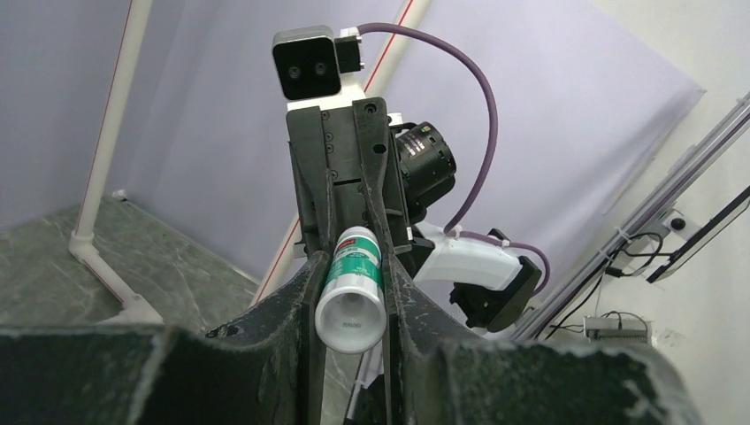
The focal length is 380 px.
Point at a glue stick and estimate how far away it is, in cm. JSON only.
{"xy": [350, 312], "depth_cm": 8.8}
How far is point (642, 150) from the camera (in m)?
0.803
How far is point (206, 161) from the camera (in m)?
0.893
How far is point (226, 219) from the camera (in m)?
0.936
